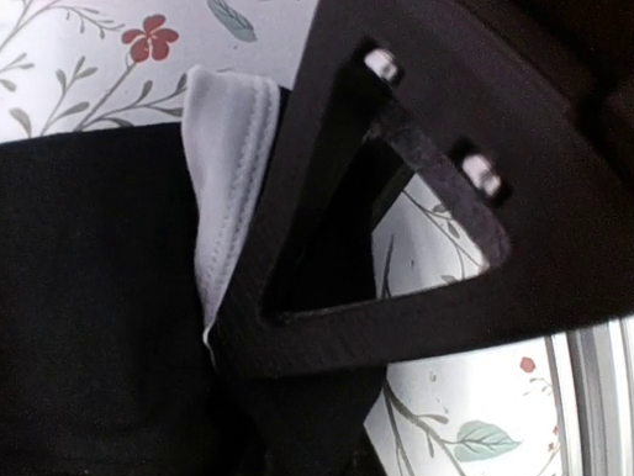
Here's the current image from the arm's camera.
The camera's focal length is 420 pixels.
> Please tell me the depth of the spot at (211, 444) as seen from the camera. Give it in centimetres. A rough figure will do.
~9 centimetres.
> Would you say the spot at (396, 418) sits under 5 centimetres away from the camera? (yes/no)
No.
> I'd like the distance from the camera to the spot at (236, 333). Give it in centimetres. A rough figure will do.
~9 centimetres.
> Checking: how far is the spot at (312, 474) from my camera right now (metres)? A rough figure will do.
~0.07 metres.
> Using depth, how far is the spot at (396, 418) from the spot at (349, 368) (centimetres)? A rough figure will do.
~6 centimetres.
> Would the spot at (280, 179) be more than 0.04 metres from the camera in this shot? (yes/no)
Yes.
